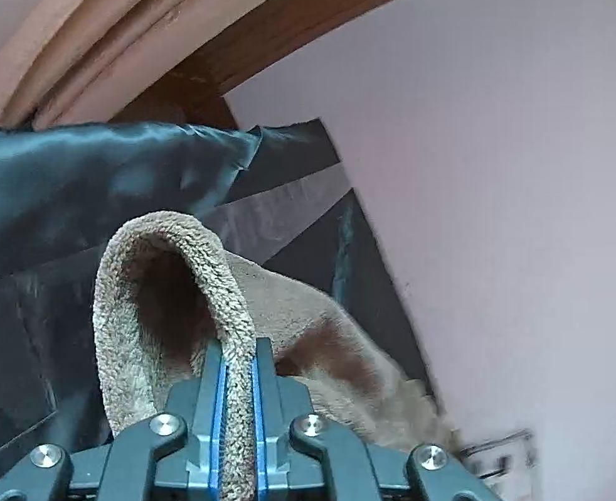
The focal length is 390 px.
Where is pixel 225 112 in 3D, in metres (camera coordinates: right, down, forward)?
(-0.411, -0.718, 1.886)

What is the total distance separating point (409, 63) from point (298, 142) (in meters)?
1.640

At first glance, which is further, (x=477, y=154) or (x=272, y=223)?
(x=477, y=154)

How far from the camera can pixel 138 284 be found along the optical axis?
129mm

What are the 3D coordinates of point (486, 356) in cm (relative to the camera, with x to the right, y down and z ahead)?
(99.5, 57.1, 191.5)

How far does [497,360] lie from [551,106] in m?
1.353

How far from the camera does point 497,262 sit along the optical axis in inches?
72.29

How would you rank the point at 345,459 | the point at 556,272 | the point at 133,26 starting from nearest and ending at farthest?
the point at 345,459
the point at 133,26
the point at 556,272

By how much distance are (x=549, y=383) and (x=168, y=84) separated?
8.269 ft

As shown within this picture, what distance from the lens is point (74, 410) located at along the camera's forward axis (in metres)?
0.121

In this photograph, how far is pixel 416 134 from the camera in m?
1.859

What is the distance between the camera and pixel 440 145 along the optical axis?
1.836 meters

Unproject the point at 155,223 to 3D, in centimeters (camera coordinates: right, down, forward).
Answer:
(-4.8, -0.8, 11.5)

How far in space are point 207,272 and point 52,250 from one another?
0.080 meters

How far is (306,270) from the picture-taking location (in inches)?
14.20

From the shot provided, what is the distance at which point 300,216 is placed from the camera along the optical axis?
0.394 meters

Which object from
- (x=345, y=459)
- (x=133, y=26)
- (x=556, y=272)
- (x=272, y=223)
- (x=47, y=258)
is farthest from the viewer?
(x=556, y=272)

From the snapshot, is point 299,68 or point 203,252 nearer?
point 203,252

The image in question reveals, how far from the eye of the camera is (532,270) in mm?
1783

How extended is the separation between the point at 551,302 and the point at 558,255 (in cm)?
25.0

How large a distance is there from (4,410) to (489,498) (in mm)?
143

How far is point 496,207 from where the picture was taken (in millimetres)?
1802

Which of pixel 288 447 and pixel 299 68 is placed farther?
pixel 299 68
